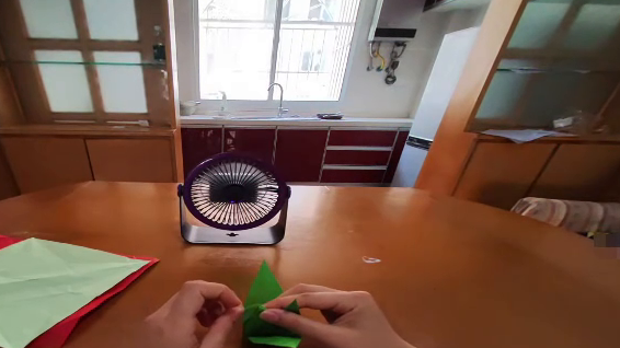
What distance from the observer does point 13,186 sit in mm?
1505

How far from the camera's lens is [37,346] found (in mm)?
229

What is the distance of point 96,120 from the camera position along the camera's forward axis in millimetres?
1867

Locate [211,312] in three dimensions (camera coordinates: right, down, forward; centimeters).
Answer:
(-7.5, 14.5, 24.7)

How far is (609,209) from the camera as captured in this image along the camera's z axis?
1.77 m

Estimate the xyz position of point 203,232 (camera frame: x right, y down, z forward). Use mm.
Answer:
(-166, 118, 531)

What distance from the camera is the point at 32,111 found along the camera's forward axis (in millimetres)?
1759

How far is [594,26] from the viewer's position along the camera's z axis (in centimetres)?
217.6

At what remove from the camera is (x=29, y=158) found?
1509 millimetres

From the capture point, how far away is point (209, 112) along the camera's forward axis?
11.126 feet

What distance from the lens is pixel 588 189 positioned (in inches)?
88.99

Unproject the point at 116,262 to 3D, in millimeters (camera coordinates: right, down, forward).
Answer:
(-251, 147, 401)
